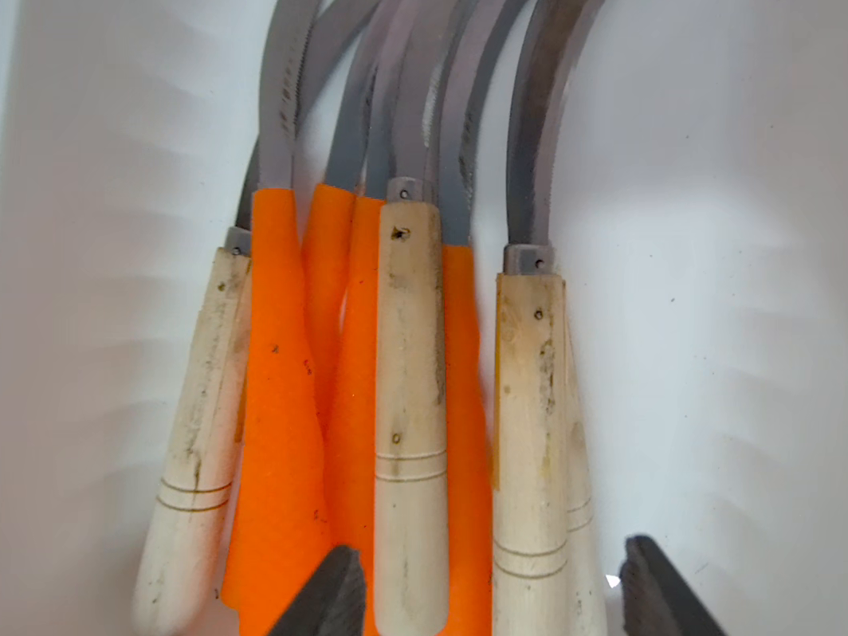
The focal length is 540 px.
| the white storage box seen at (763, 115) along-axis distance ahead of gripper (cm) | 13.9 |
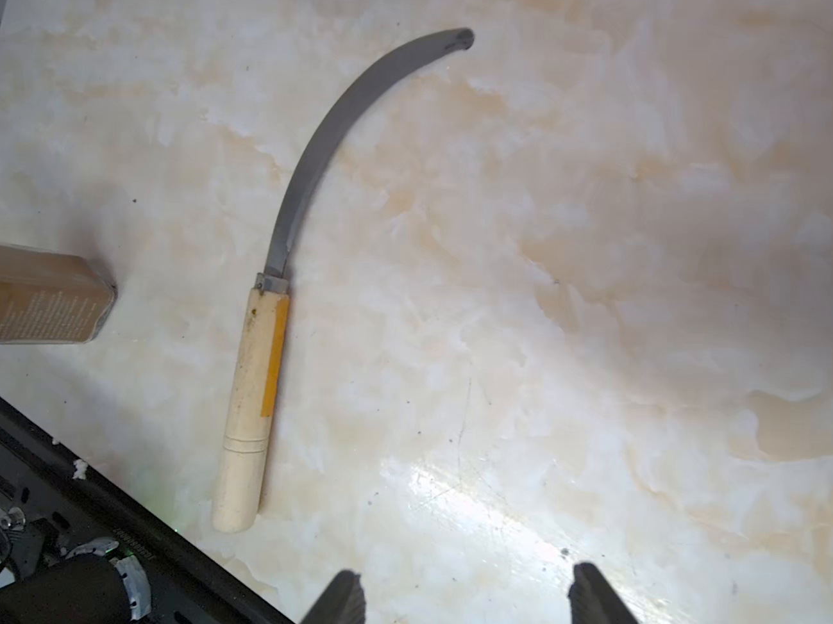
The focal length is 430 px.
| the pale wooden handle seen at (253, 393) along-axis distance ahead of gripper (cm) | 13.7 |
